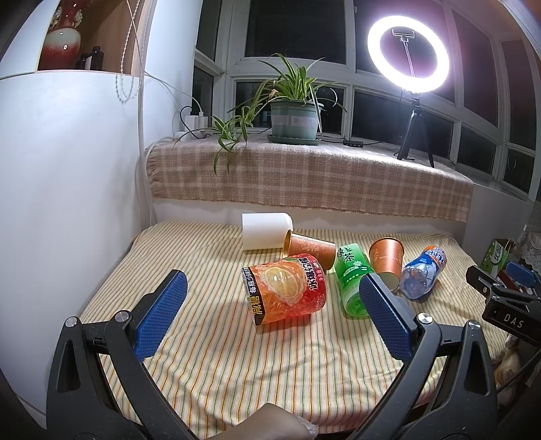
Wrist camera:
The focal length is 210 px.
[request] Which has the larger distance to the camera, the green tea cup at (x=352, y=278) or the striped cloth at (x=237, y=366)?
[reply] Looks like the green tea cup.
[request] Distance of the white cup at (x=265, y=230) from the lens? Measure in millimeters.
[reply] Roughly 388mm from the viewpoint.
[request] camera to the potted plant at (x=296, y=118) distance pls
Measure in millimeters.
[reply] The depth is 488mm.
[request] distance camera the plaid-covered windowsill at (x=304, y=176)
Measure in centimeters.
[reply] About 44.8cm.
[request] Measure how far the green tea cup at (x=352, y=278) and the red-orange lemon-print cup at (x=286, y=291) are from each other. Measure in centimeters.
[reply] approx 10.5cm
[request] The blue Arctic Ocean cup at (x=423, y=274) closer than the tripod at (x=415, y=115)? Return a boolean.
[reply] true
